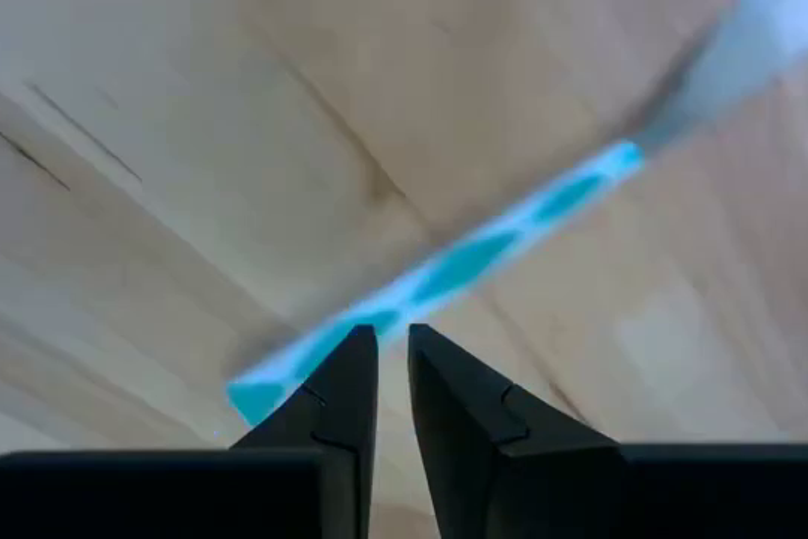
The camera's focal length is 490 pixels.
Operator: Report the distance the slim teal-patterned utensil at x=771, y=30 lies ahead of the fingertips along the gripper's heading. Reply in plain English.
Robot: The axial distance from the jaws to the slim teal-patterned utensil at x=771, y=30 is 31 mm.
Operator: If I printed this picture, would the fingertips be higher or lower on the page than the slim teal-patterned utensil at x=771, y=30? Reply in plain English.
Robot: In the picture, the fingertips appear lower than the slim teal-patterned utensil at x=771, y=30.
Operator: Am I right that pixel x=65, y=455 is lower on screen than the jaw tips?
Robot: Yes.
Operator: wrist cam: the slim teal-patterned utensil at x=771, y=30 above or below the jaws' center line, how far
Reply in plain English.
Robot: Viewed through the wrist-mounted camera, the slim teal-patterned utensil at x=771, y=30 is displaced vertically from the gripper's boresight by 68 mm up.
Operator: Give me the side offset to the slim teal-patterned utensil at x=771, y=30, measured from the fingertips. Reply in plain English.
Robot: In the left-right direction, the slim teal-patterned utensil at x=771, y=30 is displaced from the claw by 88 mm right.
